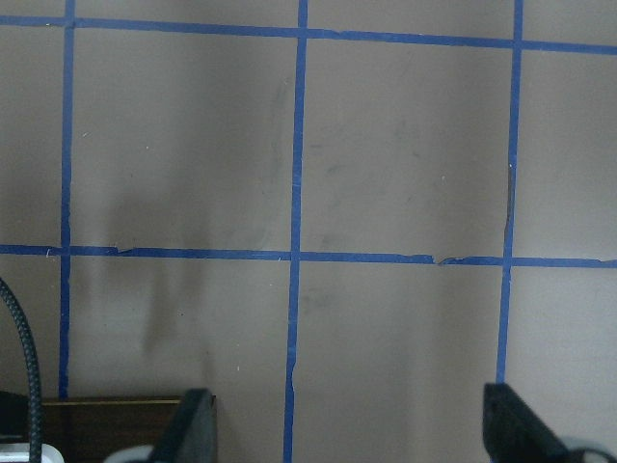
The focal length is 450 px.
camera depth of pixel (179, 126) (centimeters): 47.8
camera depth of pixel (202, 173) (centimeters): 48.2
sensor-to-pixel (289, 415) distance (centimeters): 50.1
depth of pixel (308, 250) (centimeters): 49.2
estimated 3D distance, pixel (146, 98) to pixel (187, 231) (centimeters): 14.6
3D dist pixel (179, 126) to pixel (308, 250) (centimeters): 19.1
